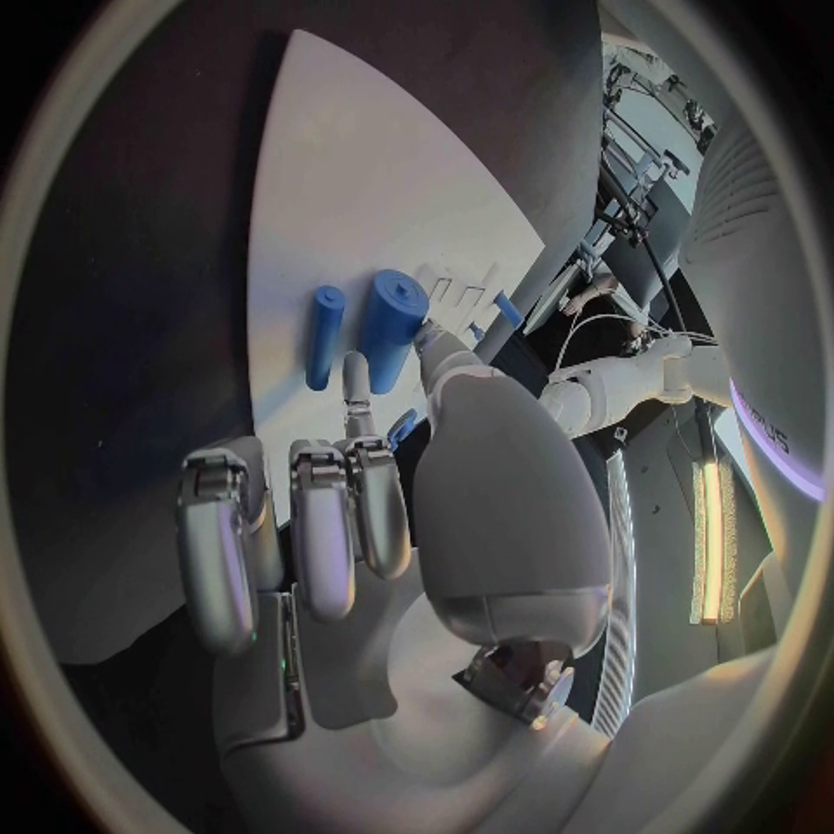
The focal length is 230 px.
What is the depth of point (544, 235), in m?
0.27
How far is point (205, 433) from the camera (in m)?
0.10
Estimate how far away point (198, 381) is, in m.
0.08
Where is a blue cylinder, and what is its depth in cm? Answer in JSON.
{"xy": [329, 304], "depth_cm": 9.4}
